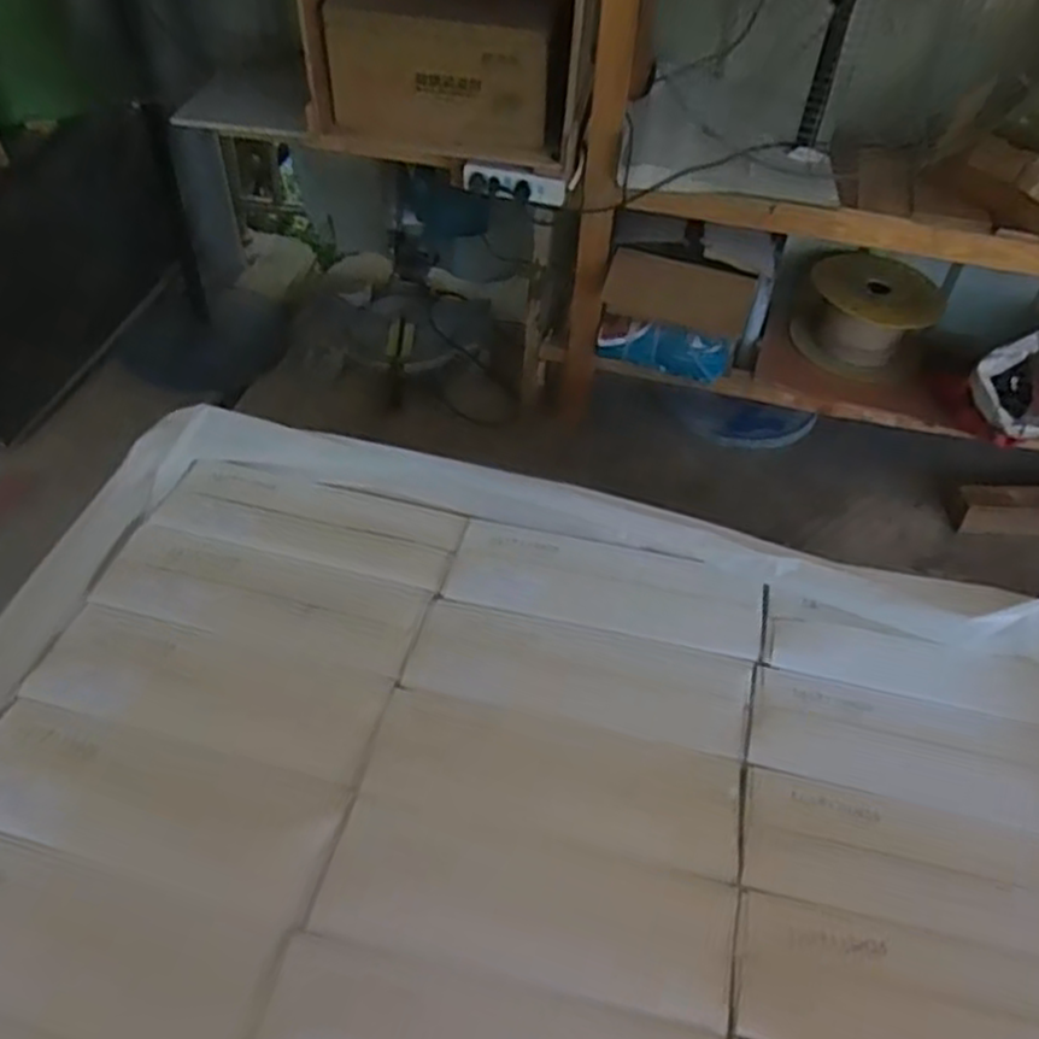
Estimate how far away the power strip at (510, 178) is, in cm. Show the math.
Endpoints: (462, 172), (565, 195)
Physical size ≈ 20.3 cm
Apparent size = sqrt((565 - 462)^2 + (195 - 172)^2) = 106 px
Focal length ≈ 890 px
Distance from the camera = focal length * physical size / apparent size = 890 * 20.3 / 106 = 170.4 cm
